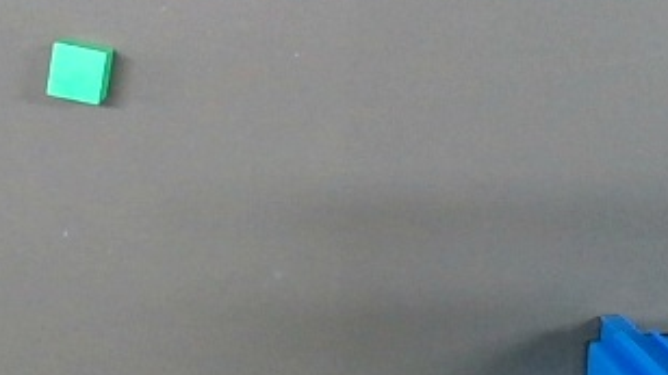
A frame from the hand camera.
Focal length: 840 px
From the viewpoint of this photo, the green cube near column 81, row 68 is 564 millimeters away.
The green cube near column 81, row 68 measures 40 millimeters across.
